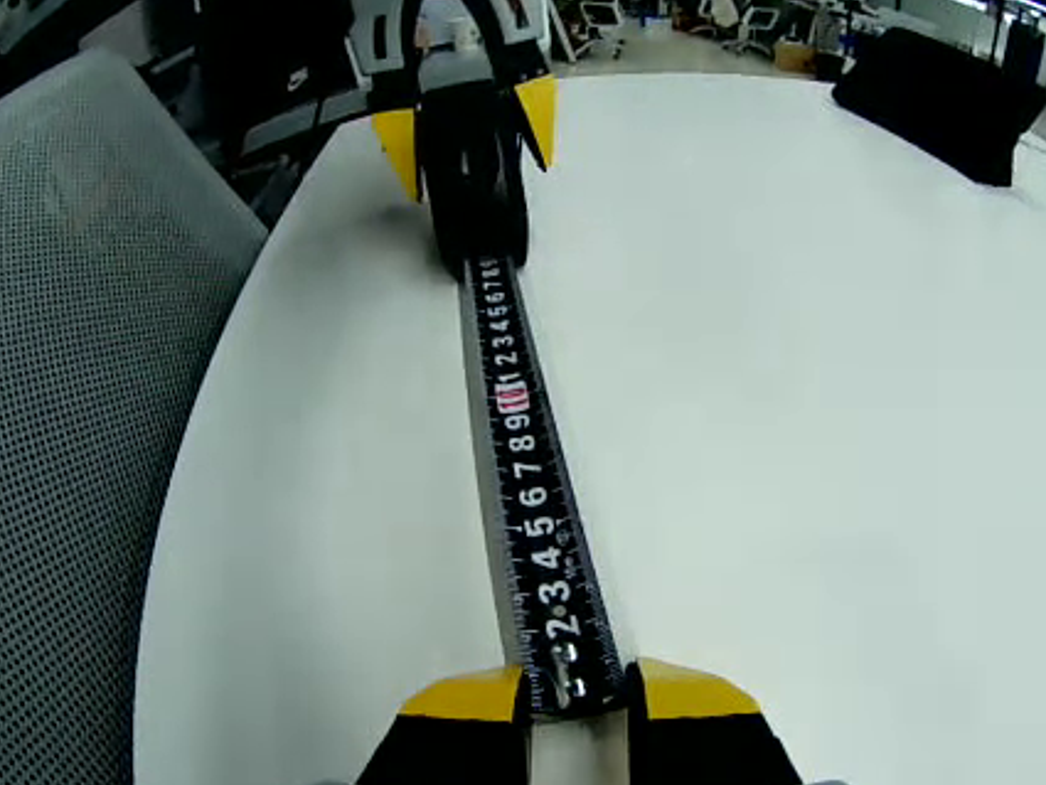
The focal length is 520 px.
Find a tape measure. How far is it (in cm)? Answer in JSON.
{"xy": [540, 557], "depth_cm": 13.8}
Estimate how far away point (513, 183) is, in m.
0.21
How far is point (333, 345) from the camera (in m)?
0.22
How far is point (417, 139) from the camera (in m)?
0.21
